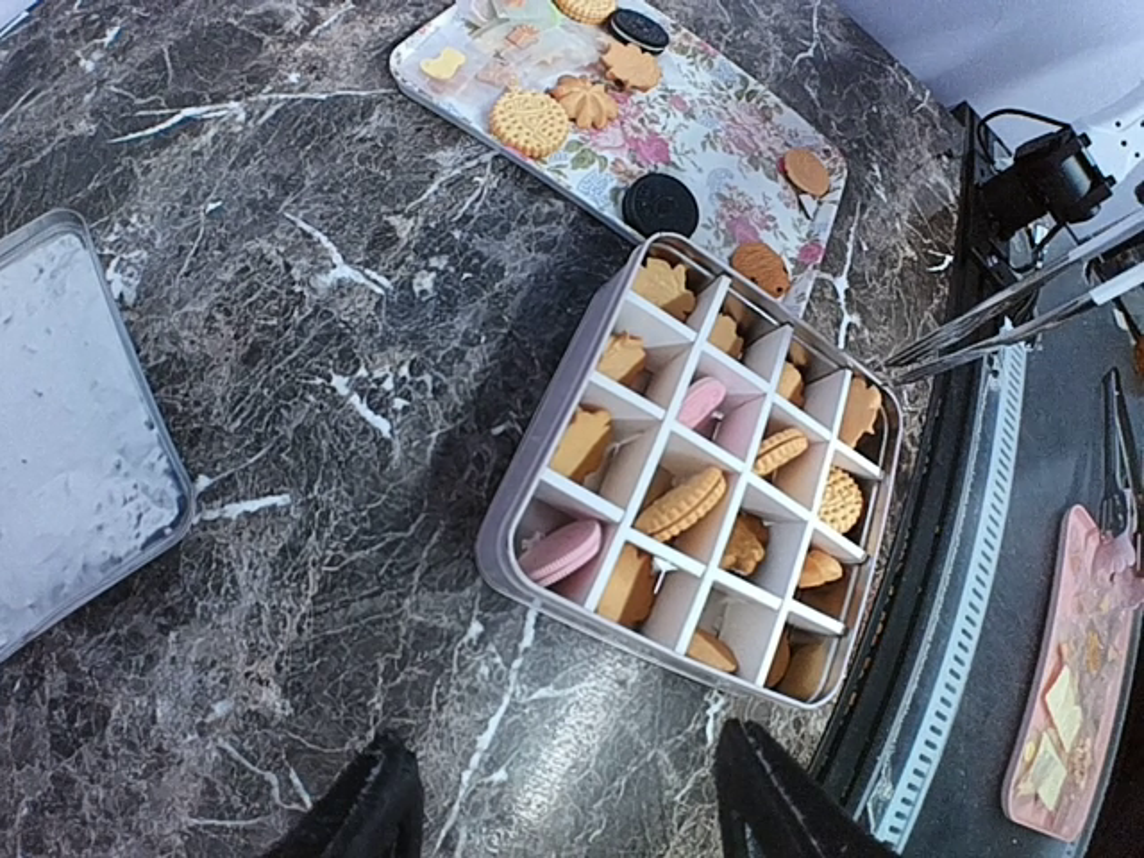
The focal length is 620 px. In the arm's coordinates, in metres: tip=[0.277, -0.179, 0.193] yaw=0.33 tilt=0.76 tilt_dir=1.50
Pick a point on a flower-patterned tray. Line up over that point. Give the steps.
Flower-patterned tray: pixel (712, 129)
Spot straight below the gripper: (428, 657)
Offset right in the image ≈ 0.177 m
Offset up in the image ≈ 0.335 m
Image right, in the arm's axes = (cos(yaw), sin(yaw)) = (cos(0.33), sin(0.33)) = (0.946, 0.324)
Image up, in the arm's axes = (-sin(yaw), cos(yaw)) = (-0.324, 0.946)
Move = offset right × image right + offset up × image up = 0.177 × (0.946, 0.324) + 0.335 × (-0.324, 0.946) = (0.059, 0.374) m
Goal = tip + move = (0.277, -0.179) + (0.059, 0.374) = (0.336, 0.195) m
Length of the move = √(0.059² + 0.374²) = 0.379 m
Lined up before the move (within 0.02 m)? 0.379 ≥ 0.02, so no
